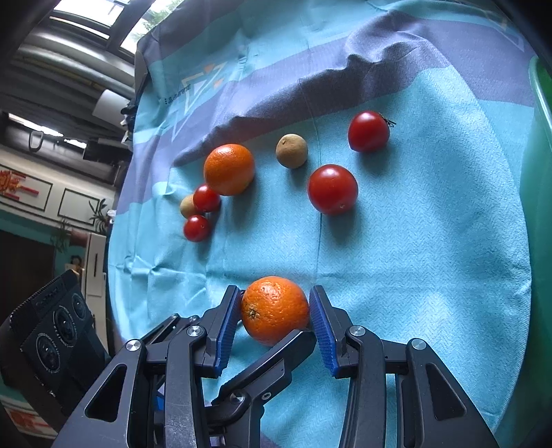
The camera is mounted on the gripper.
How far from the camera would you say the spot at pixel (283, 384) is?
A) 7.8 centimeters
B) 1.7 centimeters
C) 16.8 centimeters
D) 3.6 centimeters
A

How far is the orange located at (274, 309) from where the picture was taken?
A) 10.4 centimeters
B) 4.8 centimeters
A

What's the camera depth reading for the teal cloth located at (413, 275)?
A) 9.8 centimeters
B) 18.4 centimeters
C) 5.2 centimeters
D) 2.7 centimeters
A

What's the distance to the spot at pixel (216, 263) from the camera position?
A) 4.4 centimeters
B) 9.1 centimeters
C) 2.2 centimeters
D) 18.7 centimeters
D

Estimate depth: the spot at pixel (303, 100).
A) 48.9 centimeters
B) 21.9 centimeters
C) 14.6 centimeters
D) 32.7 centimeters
C

